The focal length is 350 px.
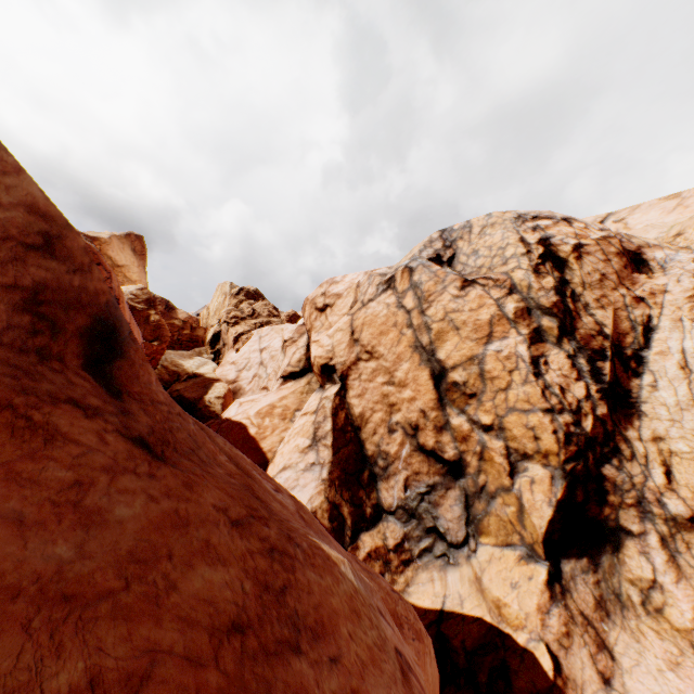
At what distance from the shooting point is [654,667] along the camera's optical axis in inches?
425

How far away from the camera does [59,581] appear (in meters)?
1.33

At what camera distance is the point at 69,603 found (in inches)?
51.2

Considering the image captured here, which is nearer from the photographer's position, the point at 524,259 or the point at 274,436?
the point at 524,259

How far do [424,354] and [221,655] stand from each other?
1696 cm

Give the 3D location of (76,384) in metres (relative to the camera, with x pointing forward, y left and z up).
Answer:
(2.11, 1.64, -0.23)

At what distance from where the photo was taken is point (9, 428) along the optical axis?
1.57m

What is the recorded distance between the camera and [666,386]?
49.7 ft

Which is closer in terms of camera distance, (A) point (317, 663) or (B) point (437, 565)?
(A) point (317, 663)

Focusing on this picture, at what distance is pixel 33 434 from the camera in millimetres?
1648

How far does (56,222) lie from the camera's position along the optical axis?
2.01 meters

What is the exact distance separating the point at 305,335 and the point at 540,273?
17.8 meters

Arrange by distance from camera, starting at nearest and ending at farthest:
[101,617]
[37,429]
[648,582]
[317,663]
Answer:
1. [101,617]
2. [37,429]
3. [317,663]
4. [648,582]

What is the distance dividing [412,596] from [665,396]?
13789 millimetres

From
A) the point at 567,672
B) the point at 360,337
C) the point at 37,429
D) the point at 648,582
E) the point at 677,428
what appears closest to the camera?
the point at 37,429

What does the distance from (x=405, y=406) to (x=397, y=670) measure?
15.7 meters

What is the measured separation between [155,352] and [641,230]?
152 feet

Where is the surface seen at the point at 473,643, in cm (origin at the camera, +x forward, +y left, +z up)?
(1212, -441, -1036)

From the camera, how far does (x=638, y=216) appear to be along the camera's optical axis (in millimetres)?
49000

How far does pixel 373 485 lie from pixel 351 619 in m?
16.4

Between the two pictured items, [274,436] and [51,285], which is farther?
[274,436]

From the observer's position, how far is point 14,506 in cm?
137

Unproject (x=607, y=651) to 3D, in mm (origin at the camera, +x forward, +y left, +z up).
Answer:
(11438, -8596, -10026)
